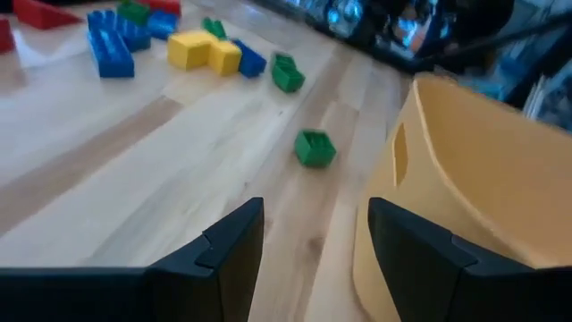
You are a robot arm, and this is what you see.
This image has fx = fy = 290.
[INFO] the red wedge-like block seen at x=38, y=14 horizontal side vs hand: left
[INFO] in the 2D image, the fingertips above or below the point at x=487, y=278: above
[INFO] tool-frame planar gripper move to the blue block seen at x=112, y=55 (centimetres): left 18.5, up 6.0
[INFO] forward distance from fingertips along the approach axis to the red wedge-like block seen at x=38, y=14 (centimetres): 23.9
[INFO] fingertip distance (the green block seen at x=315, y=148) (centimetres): 17.5
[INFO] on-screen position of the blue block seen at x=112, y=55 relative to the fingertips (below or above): above
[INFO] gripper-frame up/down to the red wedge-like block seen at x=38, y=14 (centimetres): up 9.9
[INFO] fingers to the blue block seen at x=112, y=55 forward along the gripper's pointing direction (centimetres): 20.5
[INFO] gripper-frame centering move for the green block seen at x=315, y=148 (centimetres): right 1.5, down 2.7
